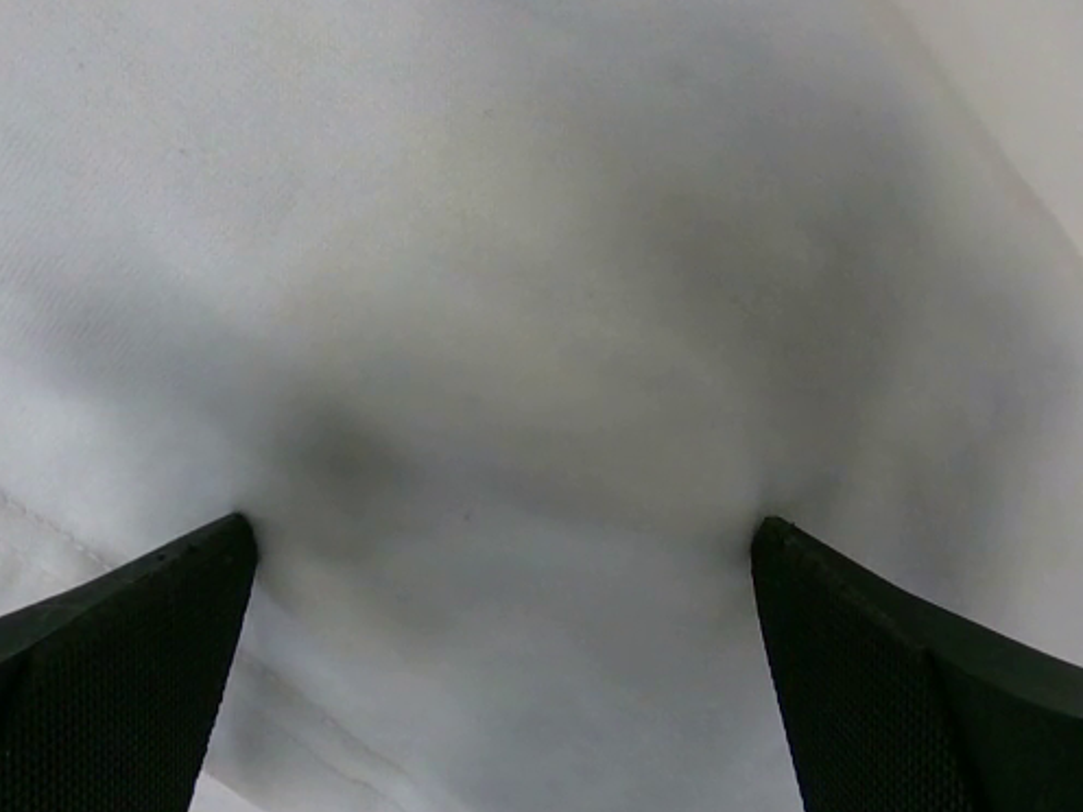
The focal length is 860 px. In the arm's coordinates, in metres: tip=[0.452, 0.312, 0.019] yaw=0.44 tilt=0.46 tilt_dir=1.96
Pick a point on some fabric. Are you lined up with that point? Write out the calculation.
Fabric: at (472, 169)
Where the gripper would land: (501, 533)
Offset right in the picture: about -0.004 m
Offset up in the picture: about 0.063 m
Picture right, in the arm's axes = (cos(yaw), sin(yaw)) = (cos(0.44), sin(0.44)) = (0.905, 0.426)
Picture up, in the arm's axes = (-sin(yaw), cos(yaw)) = (-0.426, 0.905)
Move = offset right * picture right + offset up * picture up = -0.004 * (0.905, 0.426) + 0.063 * (-0.426, 0.905) = (-0.030, 0.055) m
Goal = tip + move = (0.452, 0.312) + (-0.030, 0.055) = (0.422, 0.367) m
Length of the move = sqrt((-0.030)^2 + 0.055^2) = 0.063 m
Lined up (within 0.02 m)? 0.063 >= 0.02, so no
